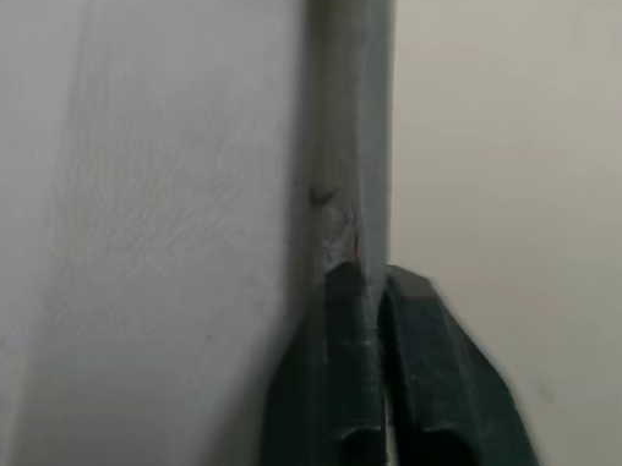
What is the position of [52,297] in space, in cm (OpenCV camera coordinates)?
(-5.1, 1.3, 9.5)

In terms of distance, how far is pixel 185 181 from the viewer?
0.345 feet

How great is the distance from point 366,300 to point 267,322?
0.075ft

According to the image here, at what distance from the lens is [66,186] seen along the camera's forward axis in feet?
0.34

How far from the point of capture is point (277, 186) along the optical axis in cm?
10.6

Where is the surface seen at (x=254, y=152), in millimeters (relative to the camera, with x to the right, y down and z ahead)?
(-13, -18, 109)

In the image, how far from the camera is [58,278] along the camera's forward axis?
9.6 centimetres

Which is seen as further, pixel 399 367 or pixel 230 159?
pixel 230 159

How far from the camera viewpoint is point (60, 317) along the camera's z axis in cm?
9.3

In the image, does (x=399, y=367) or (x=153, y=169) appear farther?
(x=153, y=169)

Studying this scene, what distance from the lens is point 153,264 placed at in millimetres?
98

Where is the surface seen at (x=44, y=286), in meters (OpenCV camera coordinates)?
(-0.052, 0.011, 0.096)

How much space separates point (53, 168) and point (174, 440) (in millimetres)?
65

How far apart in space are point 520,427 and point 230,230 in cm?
6.4

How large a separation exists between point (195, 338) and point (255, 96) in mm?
55

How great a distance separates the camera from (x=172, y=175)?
10.6 cm

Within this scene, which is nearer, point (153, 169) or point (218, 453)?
point (218, 453)

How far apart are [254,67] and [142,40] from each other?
0.082 ft

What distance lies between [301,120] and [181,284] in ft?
0.15

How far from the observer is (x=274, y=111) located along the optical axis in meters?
0.11

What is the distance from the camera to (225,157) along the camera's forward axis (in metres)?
0.11
